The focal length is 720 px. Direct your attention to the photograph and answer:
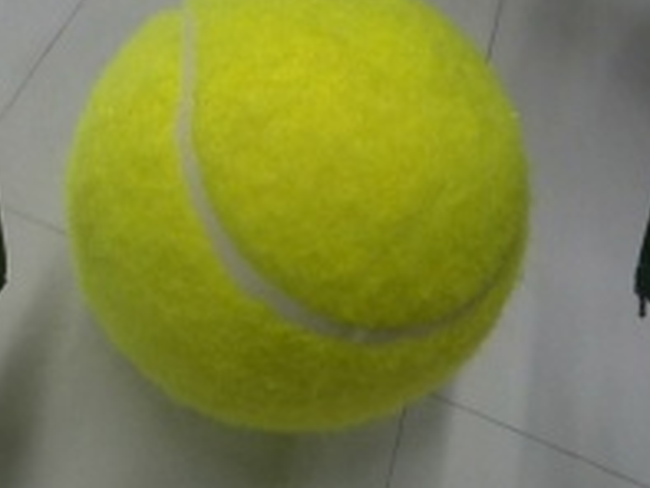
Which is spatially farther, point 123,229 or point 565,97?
point 565,97

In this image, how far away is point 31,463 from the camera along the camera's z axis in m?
0.110

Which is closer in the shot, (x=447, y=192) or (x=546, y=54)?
(x=447, y=192)

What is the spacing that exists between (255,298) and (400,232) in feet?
0.056

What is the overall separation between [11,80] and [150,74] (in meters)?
0.070

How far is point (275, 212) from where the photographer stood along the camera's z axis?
0.247 feet

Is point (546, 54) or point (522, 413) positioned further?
point (546, 54)

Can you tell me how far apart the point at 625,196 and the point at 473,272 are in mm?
110

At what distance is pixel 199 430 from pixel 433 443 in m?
0.044

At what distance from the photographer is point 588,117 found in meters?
0.186

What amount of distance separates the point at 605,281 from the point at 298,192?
111 mm

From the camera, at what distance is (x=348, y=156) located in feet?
0.251

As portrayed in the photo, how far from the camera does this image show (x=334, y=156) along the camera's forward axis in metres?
0.076

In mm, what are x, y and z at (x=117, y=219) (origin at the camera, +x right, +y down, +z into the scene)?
(-24, -3, 82)

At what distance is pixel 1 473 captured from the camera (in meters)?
0.108

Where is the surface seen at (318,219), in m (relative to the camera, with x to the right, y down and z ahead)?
(-0.001, -0.003, 0.075)

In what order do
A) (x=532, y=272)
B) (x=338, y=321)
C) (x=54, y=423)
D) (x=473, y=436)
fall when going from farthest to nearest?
(x=532, y=272)
(x=473, y=436)
(x=54, y=423)
(x=338, y=321)

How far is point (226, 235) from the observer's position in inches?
3.00

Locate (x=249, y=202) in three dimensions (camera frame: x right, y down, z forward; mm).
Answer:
(-8, -4, 75)

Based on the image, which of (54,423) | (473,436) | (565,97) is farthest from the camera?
(565,97)

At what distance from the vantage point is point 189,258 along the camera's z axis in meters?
0.078

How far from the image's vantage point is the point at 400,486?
129 mm

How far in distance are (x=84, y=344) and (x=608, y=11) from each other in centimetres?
17.3
